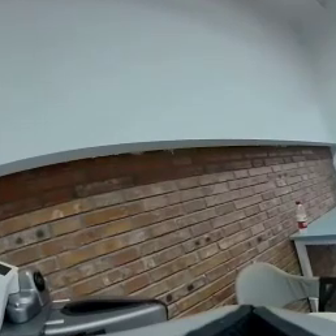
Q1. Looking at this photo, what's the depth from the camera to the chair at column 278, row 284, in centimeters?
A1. It's about 72.4 cm away.

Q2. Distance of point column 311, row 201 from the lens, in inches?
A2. Maybe 52.0 in.

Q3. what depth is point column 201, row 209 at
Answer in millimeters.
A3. 955 mm, roughly.

